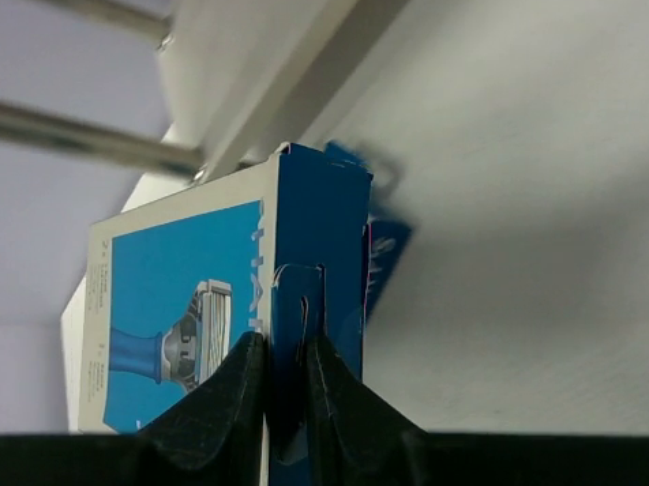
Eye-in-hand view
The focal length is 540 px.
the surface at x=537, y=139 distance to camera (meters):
0.260
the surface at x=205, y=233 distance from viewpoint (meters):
0.179
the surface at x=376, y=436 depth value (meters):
0.076
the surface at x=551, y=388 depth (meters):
0.236
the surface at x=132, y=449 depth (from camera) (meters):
0.037
